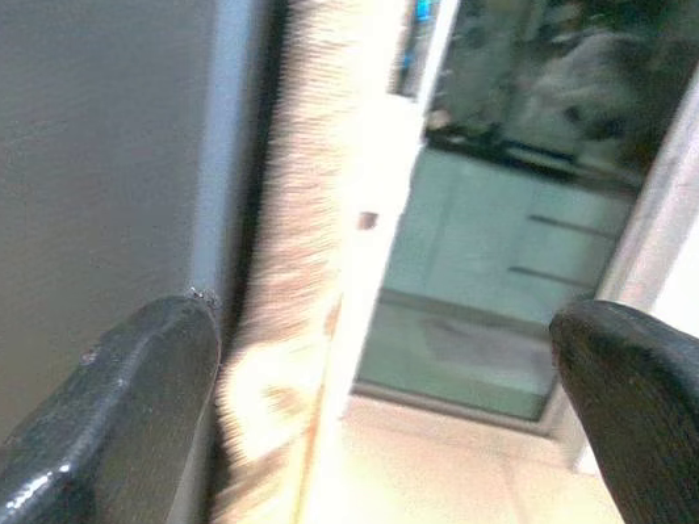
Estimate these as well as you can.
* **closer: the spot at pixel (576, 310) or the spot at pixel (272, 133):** The spot at pixel (576, 310).
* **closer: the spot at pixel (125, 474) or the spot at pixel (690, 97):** The spot at pixel (125, 474).
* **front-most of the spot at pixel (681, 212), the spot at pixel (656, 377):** The spot at pixel (656, 377).
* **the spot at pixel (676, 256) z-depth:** 108 centimeters.
